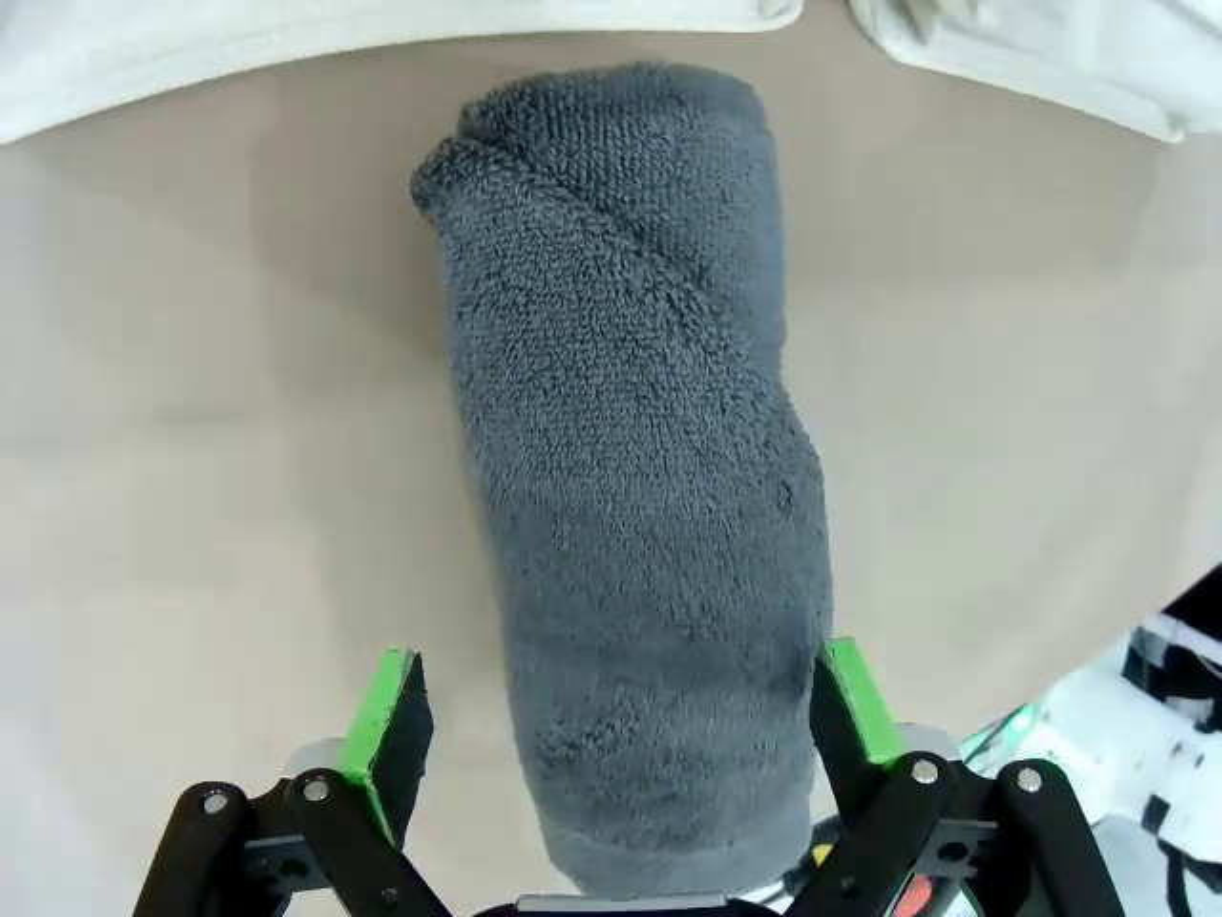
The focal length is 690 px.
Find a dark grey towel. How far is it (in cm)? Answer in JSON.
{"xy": [642, 516], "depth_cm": 13.5}
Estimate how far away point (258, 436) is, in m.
0.175
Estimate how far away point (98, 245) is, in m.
0.147
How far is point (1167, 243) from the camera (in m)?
0.303
